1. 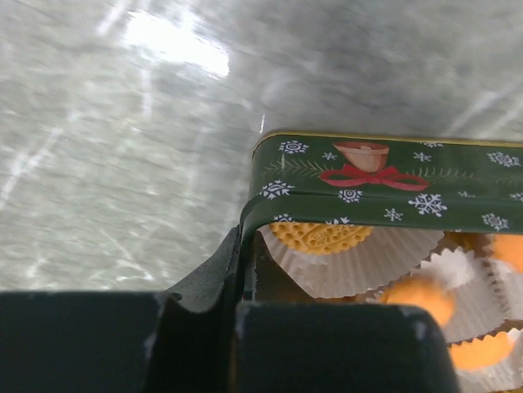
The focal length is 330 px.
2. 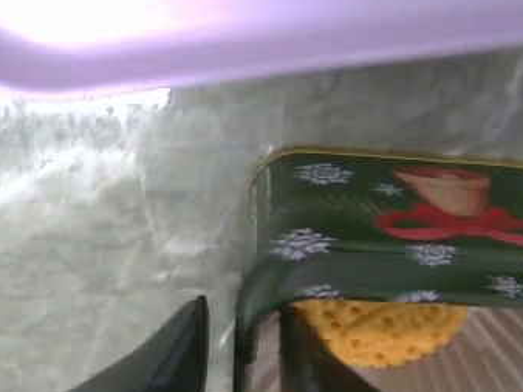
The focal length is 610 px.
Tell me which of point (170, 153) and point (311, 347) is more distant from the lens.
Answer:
point (170, 153)
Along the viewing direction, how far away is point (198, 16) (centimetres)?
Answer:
12.8
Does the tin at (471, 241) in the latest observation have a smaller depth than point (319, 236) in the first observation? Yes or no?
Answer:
yes
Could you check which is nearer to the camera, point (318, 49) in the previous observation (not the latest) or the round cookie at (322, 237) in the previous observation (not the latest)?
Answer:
point (318, 49) in the previous observation (not the latest)
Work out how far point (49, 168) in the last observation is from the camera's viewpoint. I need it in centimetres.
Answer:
14.9
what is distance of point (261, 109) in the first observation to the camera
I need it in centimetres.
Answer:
13.6
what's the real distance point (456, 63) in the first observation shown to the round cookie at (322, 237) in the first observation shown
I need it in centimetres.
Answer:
8.5
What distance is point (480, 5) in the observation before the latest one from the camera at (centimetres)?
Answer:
10.9
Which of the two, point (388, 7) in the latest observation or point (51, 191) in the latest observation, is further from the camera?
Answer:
point (51, 191) in the latest observation
